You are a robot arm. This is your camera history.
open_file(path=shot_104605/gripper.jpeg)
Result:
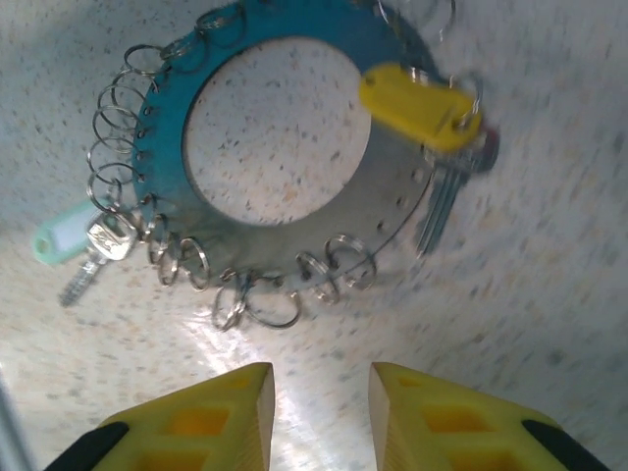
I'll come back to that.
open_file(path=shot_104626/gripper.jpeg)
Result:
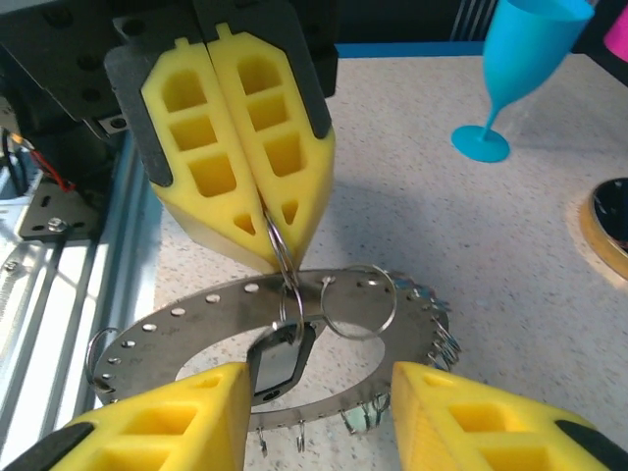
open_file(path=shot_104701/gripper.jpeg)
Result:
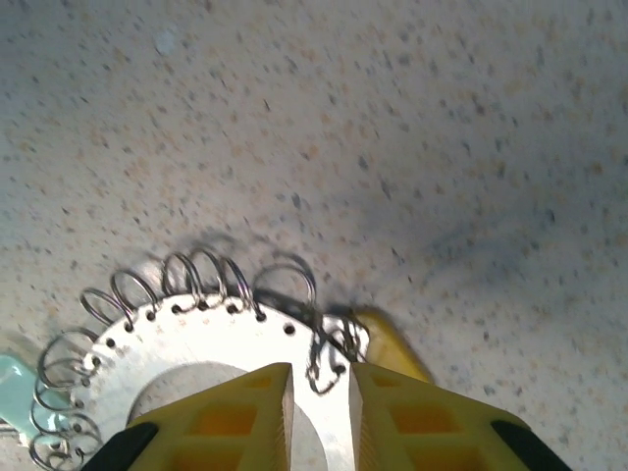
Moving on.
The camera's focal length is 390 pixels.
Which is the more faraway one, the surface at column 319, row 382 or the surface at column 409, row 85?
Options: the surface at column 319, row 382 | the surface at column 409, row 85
the surface at column 319, row 382

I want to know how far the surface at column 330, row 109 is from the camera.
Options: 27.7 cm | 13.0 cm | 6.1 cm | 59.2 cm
13.0 cm

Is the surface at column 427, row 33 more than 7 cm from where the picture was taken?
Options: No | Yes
Yes

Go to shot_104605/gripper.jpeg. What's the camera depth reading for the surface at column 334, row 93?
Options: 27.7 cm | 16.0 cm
16.0 cm

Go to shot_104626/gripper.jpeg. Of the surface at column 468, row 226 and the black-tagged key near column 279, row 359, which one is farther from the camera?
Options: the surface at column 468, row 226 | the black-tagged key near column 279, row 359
the surface at column 468, row 226

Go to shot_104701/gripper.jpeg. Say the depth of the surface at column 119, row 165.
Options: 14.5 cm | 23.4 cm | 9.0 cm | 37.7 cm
14.5 cm

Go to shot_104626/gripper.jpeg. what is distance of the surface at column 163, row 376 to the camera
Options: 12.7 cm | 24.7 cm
12.7 cm

